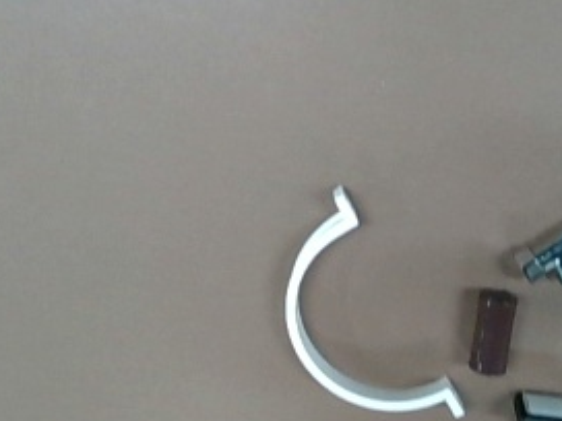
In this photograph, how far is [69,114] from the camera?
612 mm

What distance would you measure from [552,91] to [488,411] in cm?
25.7

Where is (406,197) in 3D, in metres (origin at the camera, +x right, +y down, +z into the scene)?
(0.095, -0.010, 0.598)

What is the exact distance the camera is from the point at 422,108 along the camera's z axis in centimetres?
58.1

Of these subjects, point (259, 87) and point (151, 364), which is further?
point (151, 364)

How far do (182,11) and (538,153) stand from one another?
28.0 cm

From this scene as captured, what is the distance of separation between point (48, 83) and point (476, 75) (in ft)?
1.035

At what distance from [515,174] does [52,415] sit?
419 millimetres

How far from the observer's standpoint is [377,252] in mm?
610

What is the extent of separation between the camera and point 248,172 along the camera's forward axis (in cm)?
60.7

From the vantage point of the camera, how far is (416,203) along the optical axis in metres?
0.598

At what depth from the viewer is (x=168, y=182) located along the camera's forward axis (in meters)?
0.615

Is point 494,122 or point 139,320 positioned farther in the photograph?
point 139,320

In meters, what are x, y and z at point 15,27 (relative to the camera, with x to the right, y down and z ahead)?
(-0.193, -0.134, 0.601)

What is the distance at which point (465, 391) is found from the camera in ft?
2.061

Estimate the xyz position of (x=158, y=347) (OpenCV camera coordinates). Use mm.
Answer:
(-97, 109, 648)

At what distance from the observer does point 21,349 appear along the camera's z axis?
2.168 feet

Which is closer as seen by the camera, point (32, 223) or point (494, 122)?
point (494, 122)

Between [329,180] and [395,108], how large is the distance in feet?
0.240

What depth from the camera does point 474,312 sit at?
24.12 inches

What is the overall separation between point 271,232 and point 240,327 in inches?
3.22
